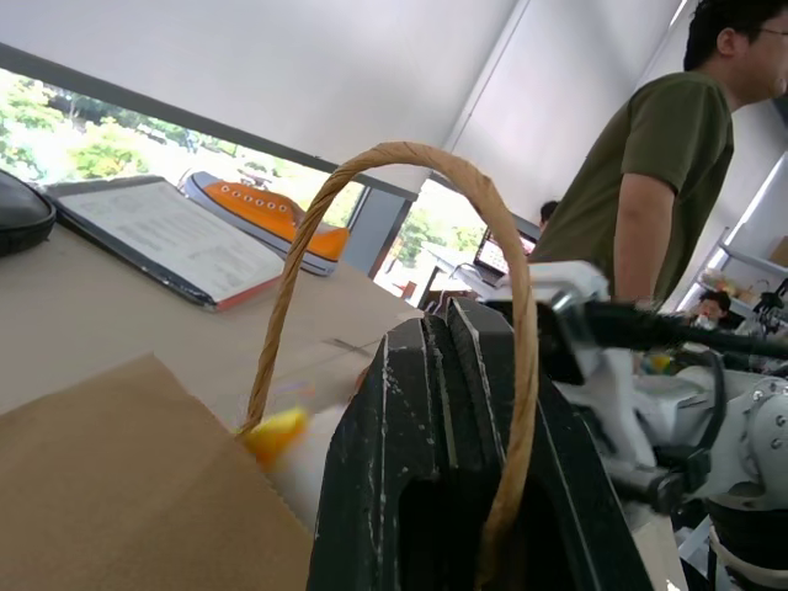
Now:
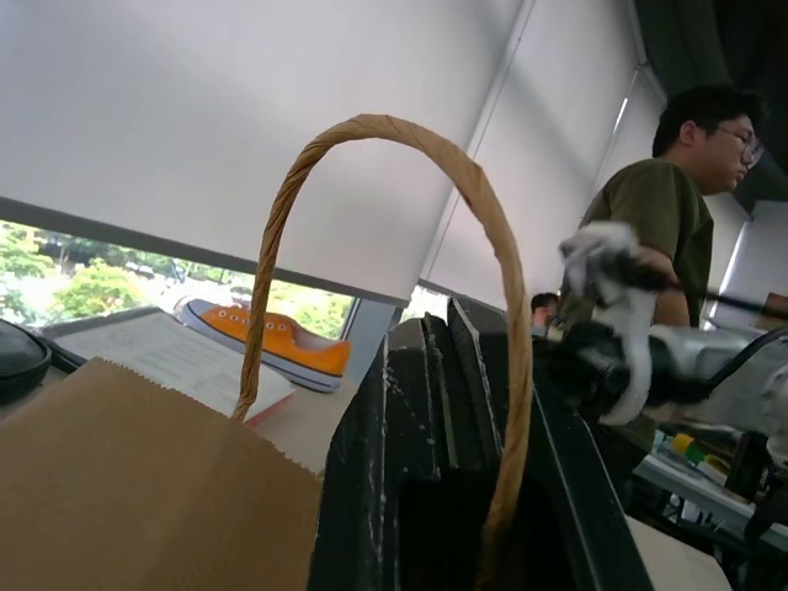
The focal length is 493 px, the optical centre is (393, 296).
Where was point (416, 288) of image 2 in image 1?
[427, 182]
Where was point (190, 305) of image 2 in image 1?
[194, 178]
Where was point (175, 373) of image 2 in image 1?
[173, 242]
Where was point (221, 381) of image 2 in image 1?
[218, 253]
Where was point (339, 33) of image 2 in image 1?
out of view
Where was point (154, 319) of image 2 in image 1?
[157, 188]
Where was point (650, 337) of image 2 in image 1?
moved
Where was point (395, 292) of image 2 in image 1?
[406, 184]
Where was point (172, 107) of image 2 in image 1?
out of view
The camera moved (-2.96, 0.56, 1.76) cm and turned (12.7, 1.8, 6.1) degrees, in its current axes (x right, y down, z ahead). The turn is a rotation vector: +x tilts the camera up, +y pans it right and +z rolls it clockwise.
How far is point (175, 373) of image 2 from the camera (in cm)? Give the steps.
Same point in image 1: (173, 242)
Lens distortion: small
Without the rotation = (173, 242) rotated by (-12.7, -1.8, -6.1) degrees = (154, 377)
Shift in x = 154 − 175 = -21 px
Pixels from centre = 154 − 393 = -239 px
Depth = (focal length × move right − pixels from centre × move ahead) ÷ shift = (493 × (-2.96) − (-239) × 1.76) ÷ (-21) = (-1459.28 − (-420.64)) ÷ (-21) = -1038.64 ÷ (-21) = 49.5 cm
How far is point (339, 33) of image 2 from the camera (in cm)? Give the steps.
Same point in image 1: out of view, so can't triangulate
Estimated depth ≈ 86.9 cm
